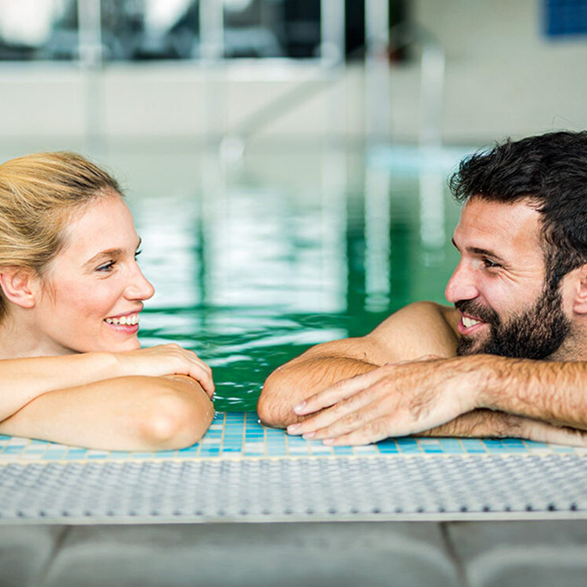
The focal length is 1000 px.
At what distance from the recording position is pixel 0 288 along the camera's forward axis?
8.25ft

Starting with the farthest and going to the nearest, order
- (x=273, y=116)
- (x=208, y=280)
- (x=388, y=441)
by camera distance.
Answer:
(x=273, y=116)
(x=208, y=280)
(x=388, y=441)

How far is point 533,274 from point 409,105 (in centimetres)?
1463

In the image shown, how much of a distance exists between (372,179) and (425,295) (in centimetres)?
680

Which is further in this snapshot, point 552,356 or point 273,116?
point 273,116

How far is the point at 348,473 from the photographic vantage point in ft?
6.74

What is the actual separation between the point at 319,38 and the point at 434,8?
3309 millimetres

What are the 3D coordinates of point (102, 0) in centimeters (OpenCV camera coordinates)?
(-345, -530, 1797)

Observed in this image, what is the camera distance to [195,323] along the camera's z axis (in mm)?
4266

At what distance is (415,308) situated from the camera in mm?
2826

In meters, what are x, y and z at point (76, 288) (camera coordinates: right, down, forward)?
(-0.52, -0.01, 2.41)

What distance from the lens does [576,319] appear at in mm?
2408

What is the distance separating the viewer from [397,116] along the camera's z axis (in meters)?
16.9

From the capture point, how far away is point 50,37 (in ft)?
59.2

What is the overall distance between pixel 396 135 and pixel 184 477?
15.2m

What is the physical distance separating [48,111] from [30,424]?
16.5m

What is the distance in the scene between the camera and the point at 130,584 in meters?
1.55

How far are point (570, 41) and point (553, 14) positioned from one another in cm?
51

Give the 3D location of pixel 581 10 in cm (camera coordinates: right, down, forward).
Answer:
(369, -362, 1270)

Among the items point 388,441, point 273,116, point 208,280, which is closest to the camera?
point 388,441

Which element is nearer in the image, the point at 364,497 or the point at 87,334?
the point at 364,497

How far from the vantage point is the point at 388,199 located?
9293 mm

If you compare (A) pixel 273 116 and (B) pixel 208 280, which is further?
(A) pixel 273 116
